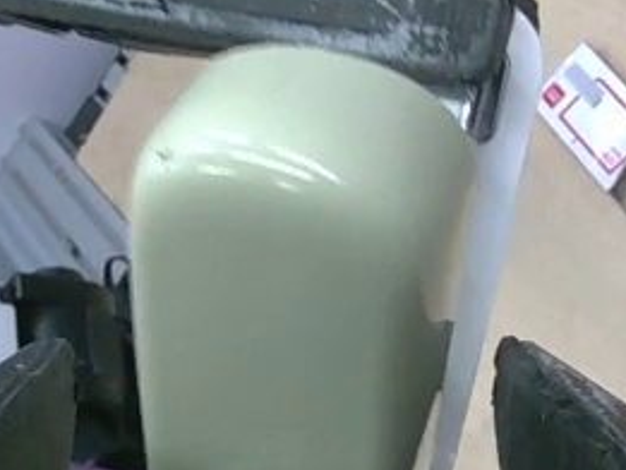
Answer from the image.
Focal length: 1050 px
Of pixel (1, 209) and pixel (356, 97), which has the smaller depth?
pixel (356, 97)

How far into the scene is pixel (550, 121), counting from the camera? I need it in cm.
50.9

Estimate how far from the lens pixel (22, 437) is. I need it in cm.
11.9

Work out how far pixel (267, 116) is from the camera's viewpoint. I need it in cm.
8.6

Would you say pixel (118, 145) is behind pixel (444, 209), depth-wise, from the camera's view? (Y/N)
Y

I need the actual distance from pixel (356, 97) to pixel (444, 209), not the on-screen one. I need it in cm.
1.2

